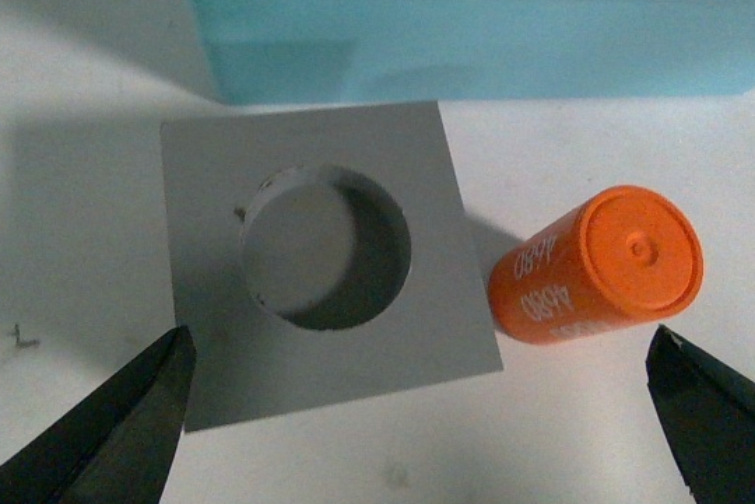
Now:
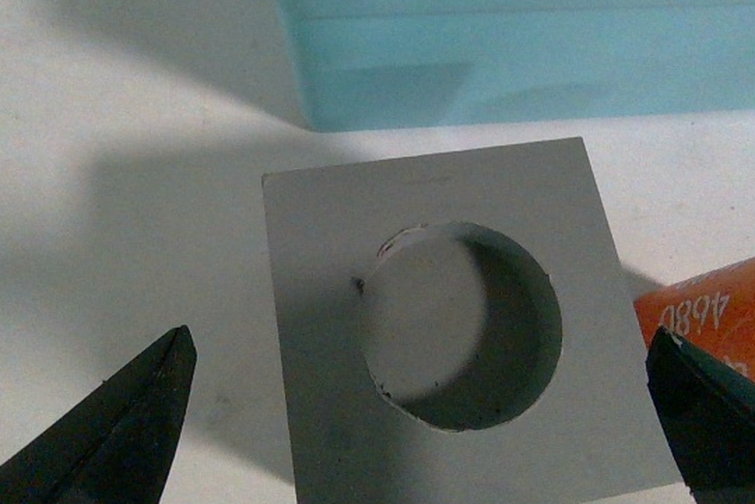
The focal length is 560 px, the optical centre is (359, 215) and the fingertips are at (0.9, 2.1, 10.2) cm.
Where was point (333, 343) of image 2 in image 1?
[216, 260]
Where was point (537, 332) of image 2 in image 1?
[396, 260]
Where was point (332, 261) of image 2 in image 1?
[217, 193]
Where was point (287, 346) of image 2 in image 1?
[174, 264]
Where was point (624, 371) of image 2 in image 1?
[460, 285]
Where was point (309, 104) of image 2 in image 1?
[216, 77]
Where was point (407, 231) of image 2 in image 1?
[285, 171]
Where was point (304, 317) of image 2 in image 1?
[190, 239]
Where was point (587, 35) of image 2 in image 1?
[460, 21]
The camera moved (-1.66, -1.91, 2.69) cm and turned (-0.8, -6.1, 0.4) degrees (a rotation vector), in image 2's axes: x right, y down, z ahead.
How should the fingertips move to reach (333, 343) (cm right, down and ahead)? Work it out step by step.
Same point in image 1: (216, 260)
Lens distortion: small
With the camera's turn undone = (216, 260) rotated by (0.8, 6.1, -0.4) degrees = (278, 252)
Disparity in y = 252 - 343 = -91 px
Pixels from centre = 252 - 215 = 37 px
Depth = (focal length * move down - pixels from centre * move ahead) / disparity = (560 * (-1.91) - 37 * 2.69) / (-91) = (-1069.6 - 99.53) / (-91) = -1169.13 / (-91) = 12.8 cm
Right of the camera = (x - centre x) * depth / focal length = (333 - 359) * 12.8 / 560 = -0.6 cm
Down from the camera = (y - centre y) * depth / focal length = (343 - 215) * 12.8 / 560 = 2.9 cm
Offset = (right, down, depth) - fingertips = (-0.6, 2.9, 12.8) - (0.9, 2.1, 10.2) = (-1.5, 0.8, 2.6) cm
Between the fingers? no
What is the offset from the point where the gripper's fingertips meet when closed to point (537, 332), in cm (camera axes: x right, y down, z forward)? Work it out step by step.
Same point in image 1: (396, 260)
Lens distortion: small
With the camera's turn undone = (396, 260) rotated by (0.8, 6.1, -0.4) degrees = (457, 252)
Disparity in x = 457 - 537 = -80 px
Pixels from centre = 457 - 359 = 98 px
Depth = (focal length * move right - pixels from centre * move ahead) / disparity = (560 * (-1.66) - 98 * 2.69) / (-80) = (-929.6 - 263.62) / (-80) = -1193.22 / (-80) = 14.9 cm
Right of the camera = (x - centre x) * depth / focal length = (537 - 359) * 14.9 / 560 = 4.7 cm
Down from the camera = (y - centre y) * depth / focal length = (332 - 215) * 14.9 / 560 = 3.1 cm
Offset = (right, down, depth) - fingertips = (4.7, 3.1, 14.9) - (0.9, 2.1, 10.2) = (3.8, 1.0, 4.7) cm
Between the fingers? no
